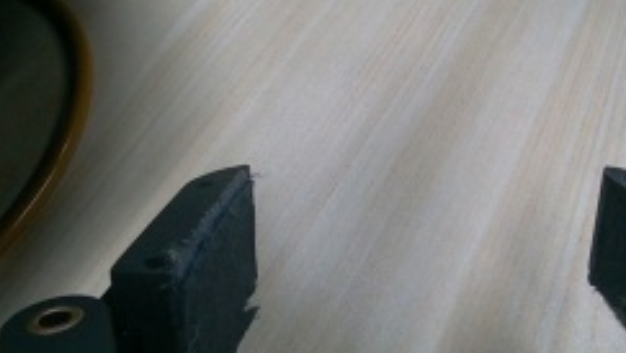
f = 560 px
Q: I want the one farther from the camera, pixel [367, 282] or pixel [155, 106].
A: pixel [155, 106]
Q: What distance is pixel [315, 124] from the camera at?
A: approx. 6.6 in
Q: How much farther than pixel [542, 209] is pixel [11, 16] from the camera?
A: approx. 2.8 in
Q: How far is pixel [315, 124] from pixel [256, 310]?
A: approx. 2.4 in
